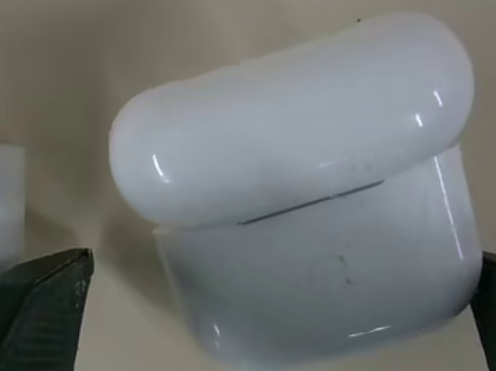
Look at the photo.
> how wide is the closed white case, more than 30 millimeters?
Yes.
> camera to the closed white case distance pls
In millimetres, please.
About 81 millimeters.
